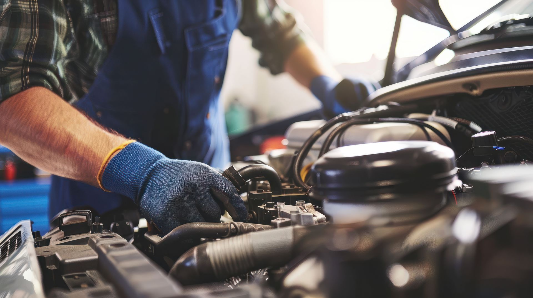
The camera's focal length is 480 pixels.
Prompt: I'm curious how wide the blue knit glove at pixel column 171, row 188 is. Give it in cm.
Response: 10.6 centimetres.

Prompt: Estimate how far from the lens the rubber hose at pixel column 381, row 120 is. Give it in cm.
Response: 81.3 centimetres.

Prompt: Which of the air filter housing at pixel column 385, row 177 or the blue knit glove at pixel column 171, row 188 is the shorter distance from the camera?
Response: The air filter housing.

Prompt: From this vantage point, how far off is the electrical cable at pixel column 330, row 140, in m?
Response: 0.793 metres.

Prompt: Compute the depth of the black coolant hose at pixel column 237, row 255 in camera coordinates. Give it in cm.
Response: 51.2 centimetres.

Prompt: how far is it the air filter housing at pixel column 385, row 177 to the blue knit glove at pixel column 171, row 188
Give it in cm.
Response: 33.3 centimetres.

